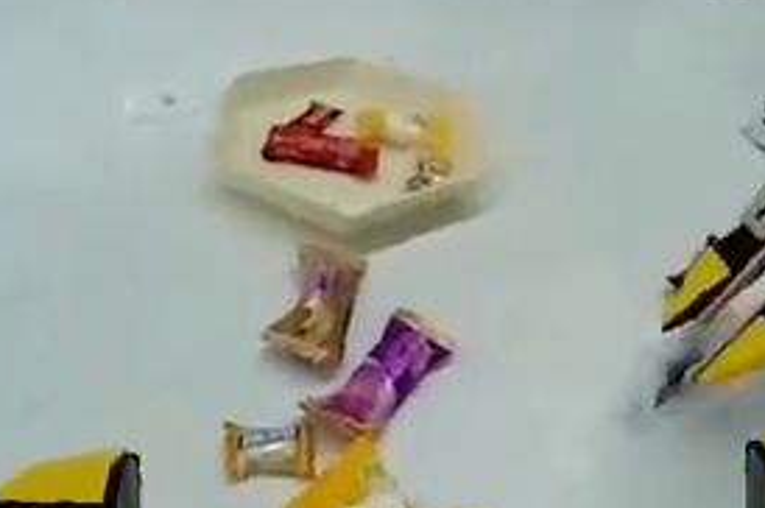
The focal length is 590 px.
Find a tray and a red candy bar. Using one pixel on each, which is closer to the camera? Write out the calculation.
Tray: pixel (369, 216), depth ≈ 35.9 cm
Red candy bar: pixel (288, 146), depth ≈ 41.8 cm
Depths: 35.9 < 41.8
Answer: tray
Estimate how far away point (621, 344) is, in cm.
33.3
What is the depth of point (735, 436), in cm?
28.1
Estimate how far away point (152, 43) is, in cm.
56.5
